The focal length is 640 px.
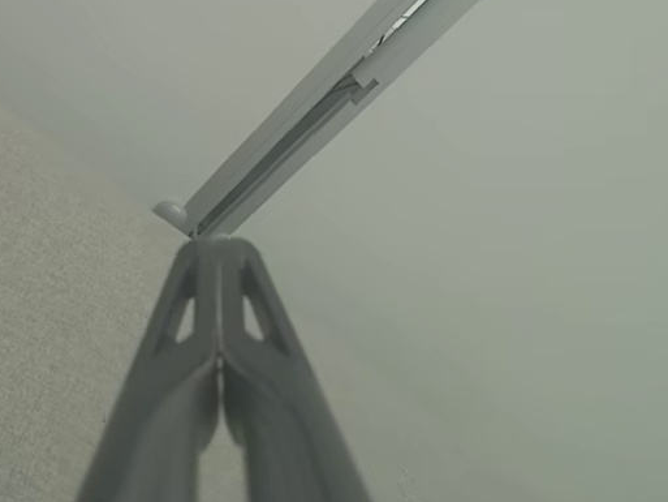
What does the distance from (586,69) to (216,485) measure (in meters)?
0.596

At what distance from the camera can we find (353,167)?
0.752 metres

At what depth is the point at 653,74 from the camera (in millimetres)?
710

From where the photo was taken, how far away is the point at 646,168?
77.1 centimetres

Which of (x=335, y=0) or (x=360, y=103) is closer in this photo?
(x=335, y=0)

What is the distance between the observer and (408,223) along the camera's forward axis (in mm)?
796

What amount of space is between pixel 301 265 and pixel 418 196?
0.170 meters

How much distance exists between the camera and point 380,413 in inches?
19.15

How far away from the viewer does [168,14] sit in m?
0.629

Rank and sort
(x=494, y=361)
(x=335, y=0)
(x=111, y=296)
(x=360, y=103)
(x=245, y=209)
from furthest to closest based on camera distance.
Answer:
(x=494, y=361)
(x=245, y=209)
(x=360, y=103)
(x=335, y=0)
(x=111, y=296)

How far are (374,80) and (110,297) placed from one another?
17.60 inches

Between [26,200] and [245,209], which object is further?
[245,209]

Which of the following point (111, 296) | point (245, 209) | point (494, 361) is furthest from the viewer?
point (494, 361)

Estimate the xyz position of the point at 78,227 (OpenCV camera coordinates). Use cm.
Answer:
(-15.2, -1.4, 36.5)

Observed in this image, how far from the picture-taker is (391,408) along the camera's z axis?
50.8 cm

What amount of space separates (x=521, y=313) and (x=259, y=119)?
426 millimetres

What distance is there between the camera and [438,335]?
89.0 cm

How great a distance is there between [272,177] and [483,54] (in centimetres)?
26.6

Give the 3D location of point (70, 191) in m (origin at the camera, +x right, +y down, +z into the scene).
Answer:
(-0.167, -0.038, 0.387)

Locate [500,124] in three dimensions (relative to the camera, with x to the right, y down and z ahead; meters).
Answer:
(0.180, -0.140, 0.732)

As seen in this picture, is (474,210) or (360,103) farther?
(474,210)

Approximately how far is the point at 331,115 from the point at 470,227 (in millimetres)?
222

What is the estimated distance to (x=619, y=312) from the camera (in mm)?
879
